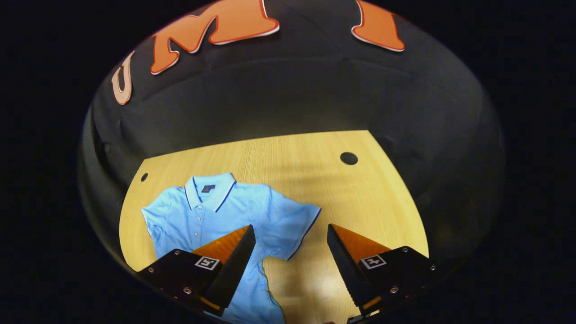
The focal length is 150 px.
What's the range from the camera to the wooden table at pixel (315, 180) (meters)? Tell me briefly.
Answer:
Approximately 0.340 meters.
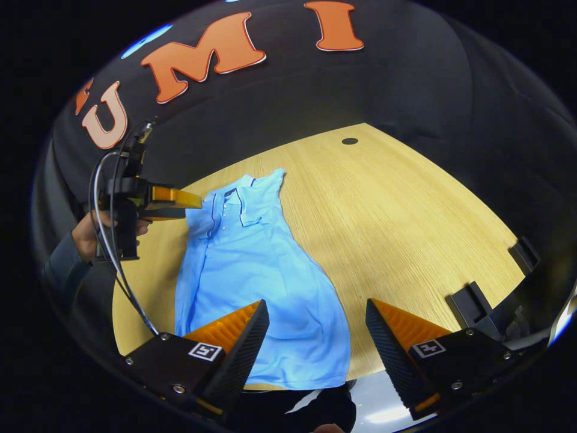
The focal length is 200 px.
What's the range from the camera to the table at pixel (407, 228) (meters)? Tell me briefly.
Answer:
Approximately 0.277 meters.
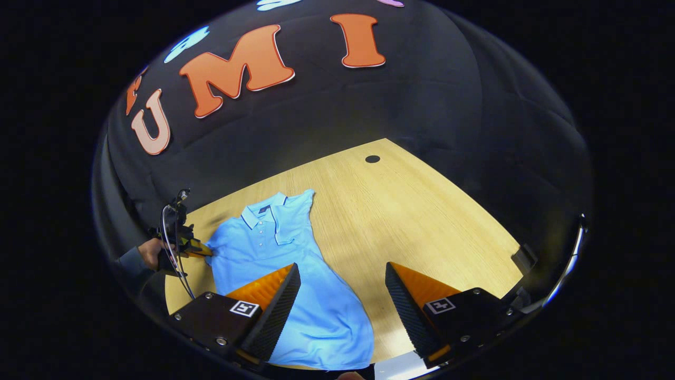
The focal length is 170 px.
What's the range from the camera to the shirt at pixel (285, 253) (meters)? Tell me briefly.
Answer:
Approximately 0.326 meters.
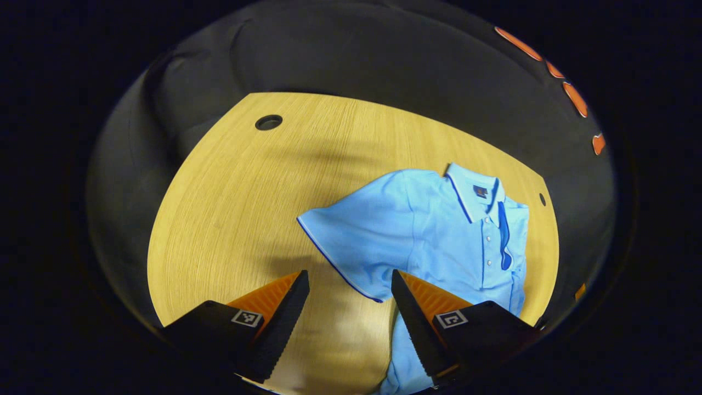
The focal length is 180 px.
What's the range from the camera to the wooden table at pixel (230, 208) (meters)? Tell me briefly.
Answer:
Approximately 0.196 meters.
